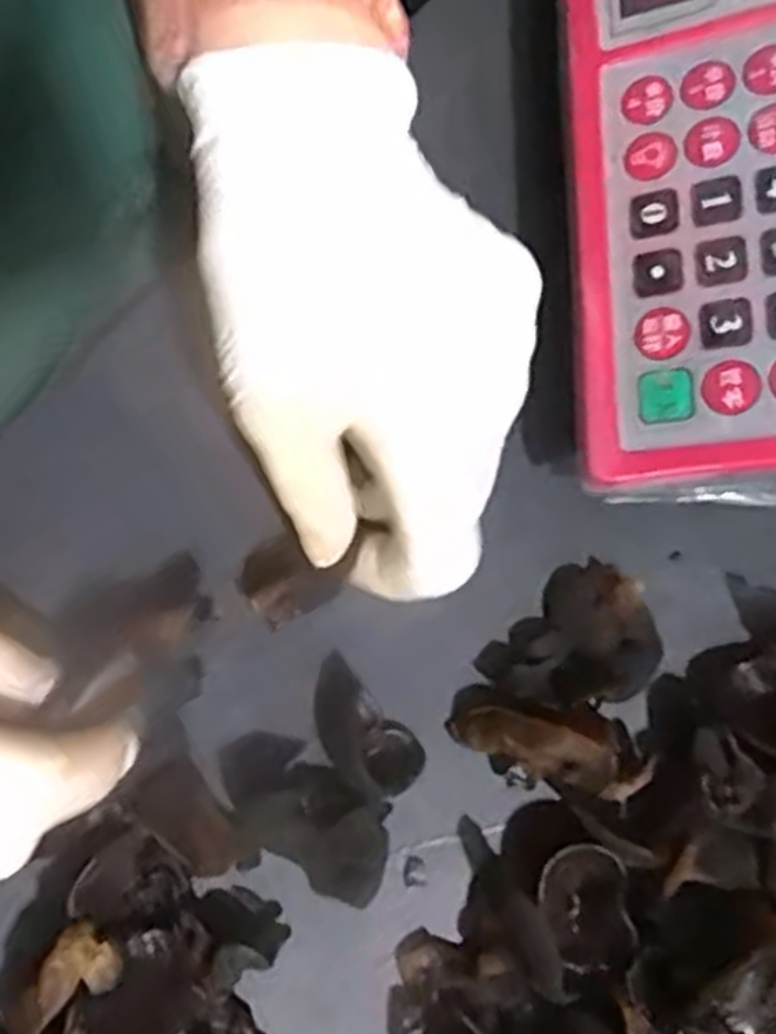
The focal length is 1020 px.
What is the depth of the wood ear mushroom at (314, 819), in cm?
28.8
